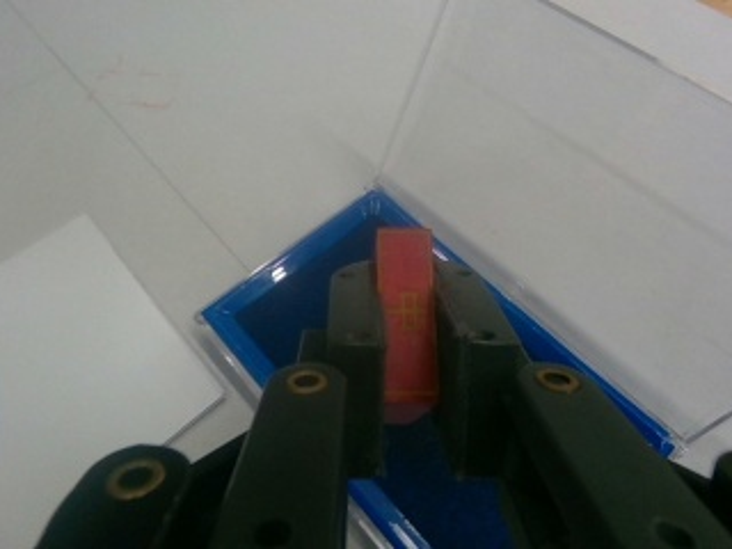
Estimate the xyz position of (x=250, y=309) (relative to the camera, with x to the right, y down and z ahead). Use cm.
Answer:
(-4.0, 1.2, 16.9)

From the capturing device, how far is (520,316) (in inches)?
6.55

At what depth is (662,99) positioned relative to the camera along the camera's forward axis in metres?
0.246

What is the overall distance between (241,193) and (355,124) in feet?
0.213

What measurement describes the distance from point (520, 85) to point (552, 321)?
0.130 metres

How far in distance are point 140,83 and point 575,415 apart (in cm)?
26.1

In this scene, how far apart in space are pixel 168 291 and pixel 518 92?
0.189 metres

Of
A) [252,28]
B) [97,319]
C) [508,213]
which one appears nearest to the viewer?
[97,319]

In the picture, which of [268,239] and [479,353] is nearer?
[479,353]

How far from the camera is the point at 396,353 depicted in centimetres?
9.1

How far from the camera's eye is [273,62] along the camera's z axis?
259 mm

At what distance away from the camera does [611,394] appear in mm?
153

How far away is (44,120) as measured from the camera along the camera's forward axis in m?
0.236

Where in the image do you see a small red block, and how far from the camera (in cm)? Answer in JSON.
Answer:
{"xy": [406, 300], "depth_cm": 9.6}

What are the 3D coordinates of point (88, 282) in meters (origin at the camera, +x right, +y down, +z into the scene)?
(-0.109, 0.003, 0.190)

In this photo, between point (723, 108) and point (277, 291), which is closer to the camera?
point (277, 291)

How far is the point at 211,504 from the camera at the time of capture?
63 mm

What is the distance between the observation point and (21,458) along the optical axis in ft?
0.516
